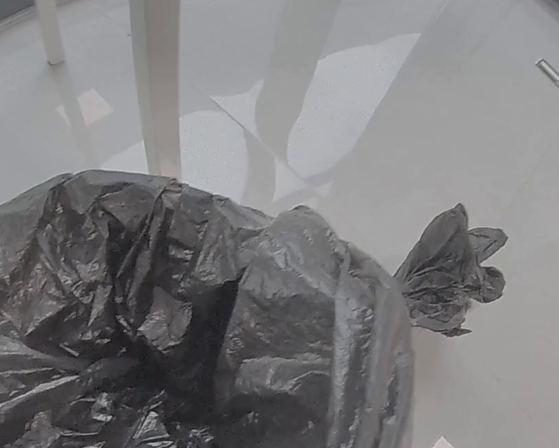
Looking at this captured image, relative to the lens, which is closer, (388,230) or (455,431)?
(455,431)

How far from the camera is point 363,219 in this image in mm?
467

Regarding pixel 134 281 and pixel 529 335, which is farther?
pixel 529 335

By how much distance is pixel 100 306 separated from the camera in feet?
0.45

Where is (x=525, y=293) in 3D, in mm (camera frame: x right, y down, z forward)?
(376, 90, 464)

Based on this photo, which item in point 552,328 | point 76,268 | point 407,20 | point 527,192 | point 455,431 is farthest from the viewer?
point 407,20

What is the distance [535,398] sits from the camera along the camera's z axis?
1.227 ft

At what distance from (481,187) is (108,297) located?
0.60 m

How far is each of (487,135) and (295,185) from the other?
0.44 m

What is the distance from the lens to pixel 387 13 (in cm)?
83.1

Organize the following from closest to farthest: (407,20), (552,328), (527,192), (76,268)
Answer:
(76,268)
(552,328)
(527,192)
(407,20)

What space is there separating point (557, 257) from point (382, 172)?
357 millimetres

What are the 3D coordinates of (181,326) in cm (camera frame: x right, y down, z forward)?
(-4.3, 4.2, 14.8)

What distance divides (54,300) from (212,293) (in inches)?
2.50

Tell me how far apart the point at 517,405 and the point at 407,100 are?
1.781 feet

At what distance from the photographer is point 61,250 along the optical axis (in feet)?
0.44

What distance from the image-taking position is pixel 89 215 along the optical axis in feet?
0.47

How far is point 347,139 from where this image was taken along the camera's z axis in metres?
0.54

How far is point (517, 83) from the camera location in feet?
2.73

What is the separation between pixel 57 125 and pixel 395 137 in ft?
1.64

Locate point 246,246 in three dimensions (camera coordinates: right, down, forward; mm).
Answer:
(-13, 8, 142)

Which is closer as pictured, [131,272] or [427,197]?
[131,272]

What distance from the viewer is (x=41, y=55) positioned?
0.54m
